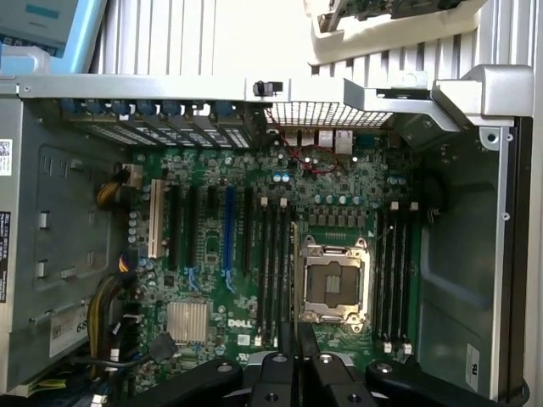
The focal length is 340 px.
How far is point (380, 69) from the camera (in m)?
0.39
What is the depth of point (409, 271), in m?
0.36
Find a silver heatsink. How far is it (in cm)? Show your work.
Pixel: (186, 320)
Endpoints: (167, 322), (208, 322)
Span in pixels = 208 − 167 = 41 px
Physical span ≈ 4.5 cm
Distance from the camera = focal length × physical span ÷ span in pixels = 340 × 4.5 ÷ 41 = 37.3 cm
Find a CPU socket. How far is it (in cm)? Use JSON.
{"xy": [332, 284], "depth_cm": 36.3}
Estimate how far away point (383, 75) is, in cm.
38.4
